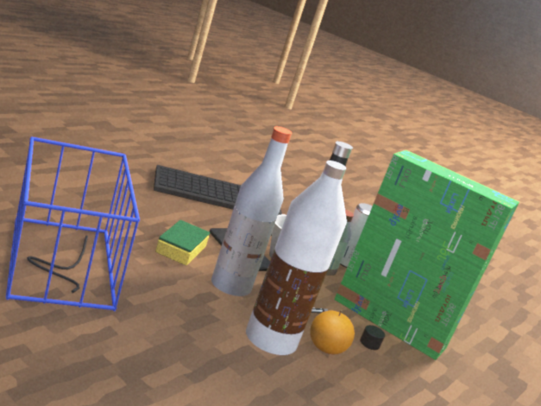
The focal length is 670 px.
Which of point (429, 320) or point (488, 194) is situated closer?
point (488, 194)

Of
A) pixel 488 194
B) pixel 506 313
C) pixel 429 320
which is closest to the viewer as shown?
pixel 488 194

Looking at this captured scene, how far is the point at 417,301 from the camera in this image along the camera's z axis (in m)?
1.193

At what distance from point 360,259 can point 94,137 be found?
0.781 metres

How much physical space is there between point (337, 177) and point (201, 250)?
40.5 cm

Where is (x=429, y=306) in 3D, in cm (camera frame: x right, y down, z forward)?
(27.6, 18.0, 118.3)

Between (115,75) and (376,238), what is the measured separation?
4.378ft

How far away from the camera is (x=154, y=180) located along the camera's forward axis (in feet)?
4.965

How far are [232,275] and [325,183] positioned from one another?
0.921ft

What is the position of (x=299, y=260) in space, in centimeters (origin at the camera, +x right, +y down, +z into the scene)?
(4.3, 8.5, 99.3)

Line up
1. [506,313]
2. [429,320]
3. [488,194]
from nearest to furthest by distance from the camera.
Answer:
[488,194] < [429,320] < [506,313]

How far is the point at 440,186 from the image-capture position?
1136mm

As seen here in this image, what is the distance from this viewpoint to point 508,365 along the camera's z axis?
1261mm

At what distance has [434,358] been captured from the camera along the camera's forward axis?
47.01 inches

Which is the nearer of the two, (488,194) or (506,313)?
(488,194)

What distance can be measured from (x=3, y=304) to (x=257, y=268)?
42.8 cm

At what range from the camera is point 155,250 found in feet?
4.024

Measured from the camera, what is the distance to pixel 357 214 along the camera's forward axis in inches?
54.64

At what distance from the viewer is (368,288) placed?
123.7cm

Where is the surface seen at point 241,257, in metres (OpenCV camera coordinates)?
(-0.050, 0.094, 1.149)

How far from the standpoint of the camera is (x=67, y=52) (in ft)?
7.596

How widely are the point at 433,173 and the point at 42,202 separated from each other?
0.722 meters
